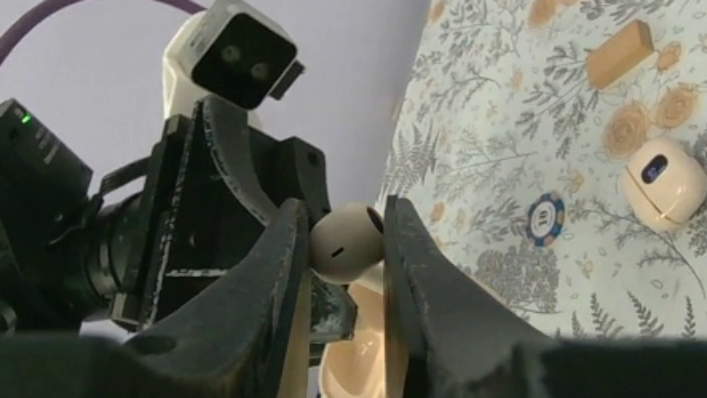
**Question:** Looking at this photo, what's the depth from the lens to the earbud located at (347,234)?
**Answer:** 14.5 cm

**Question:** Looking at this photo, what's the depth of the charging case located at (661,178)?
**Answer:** 38.8 cm

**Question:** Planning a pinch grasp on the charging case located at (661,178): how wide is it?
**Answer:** 4.7 cm

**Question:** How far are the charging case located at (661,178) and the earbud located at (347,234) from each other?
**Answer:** 29.9 cm

